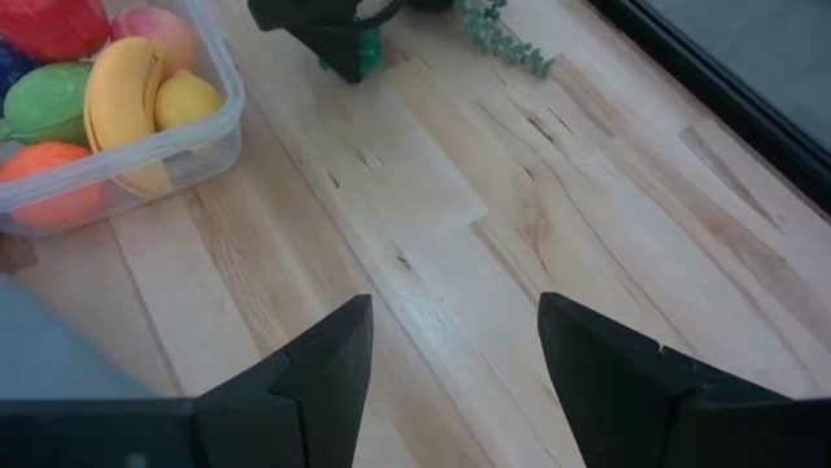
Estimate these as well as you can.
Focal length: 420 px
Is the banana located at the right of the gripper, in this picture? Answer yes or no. no
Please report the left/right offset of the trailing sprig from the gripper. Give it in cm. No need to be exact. 6 centimeters to the right, roughly.
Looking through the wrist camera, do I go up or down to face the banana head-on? Camera frame says up.
